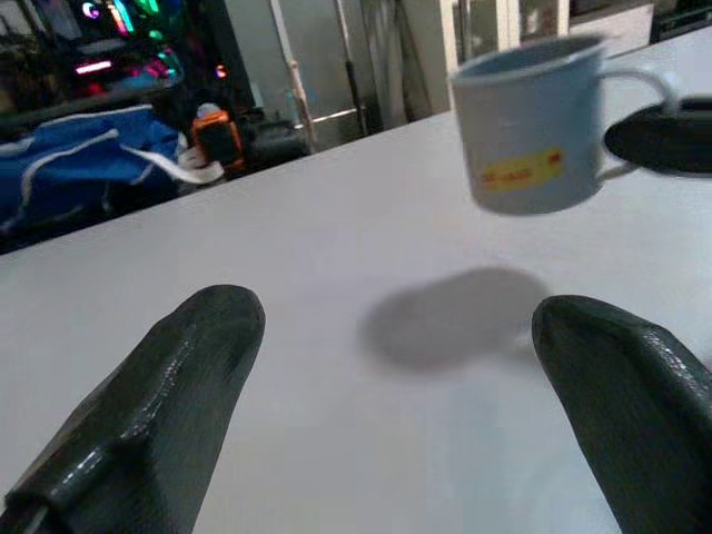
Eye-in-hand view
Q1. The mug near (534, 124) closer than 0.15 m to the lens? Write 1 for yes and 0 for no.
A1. 0

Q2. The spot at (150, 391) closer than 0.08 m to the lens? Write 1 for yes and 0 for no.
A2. 1

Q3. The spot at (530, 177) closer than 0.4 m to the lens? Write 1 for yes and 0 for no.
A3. 1

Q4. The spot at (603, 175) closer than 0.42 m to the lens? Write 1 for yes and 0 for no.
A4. 1

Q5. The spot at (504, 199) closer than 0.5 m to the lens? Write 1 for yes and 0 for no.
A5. 1

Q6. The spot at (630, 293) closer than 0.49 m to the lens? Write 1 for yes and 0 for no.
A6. 1

